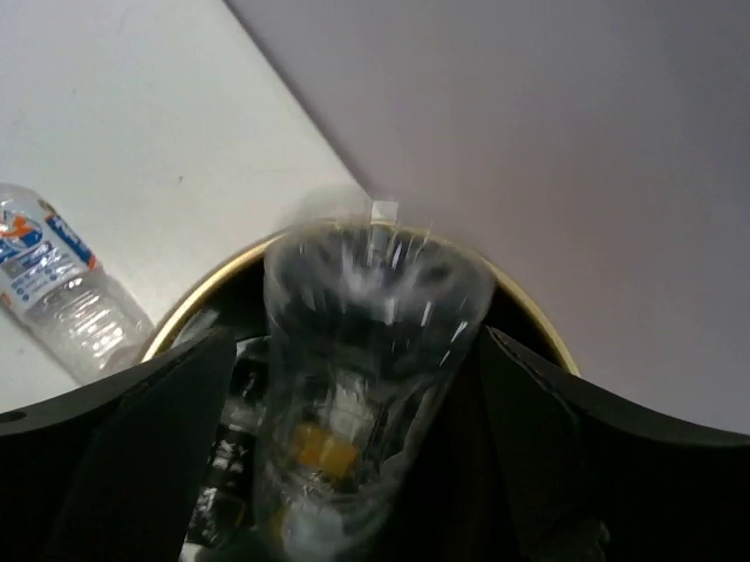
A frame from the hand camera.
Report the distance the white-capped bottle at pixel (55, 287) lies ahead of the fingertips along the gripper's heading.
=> 0.123 m
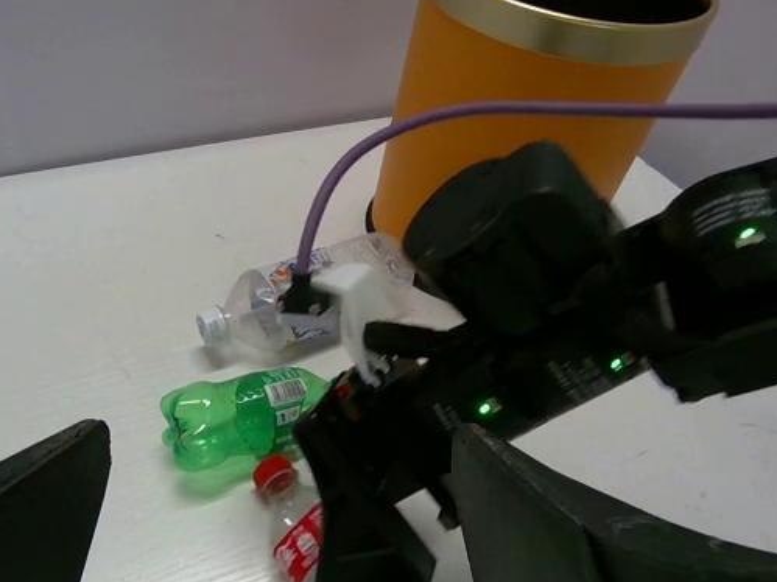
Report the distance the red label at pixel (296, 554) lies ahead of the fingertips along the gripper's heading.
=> 0.075 m
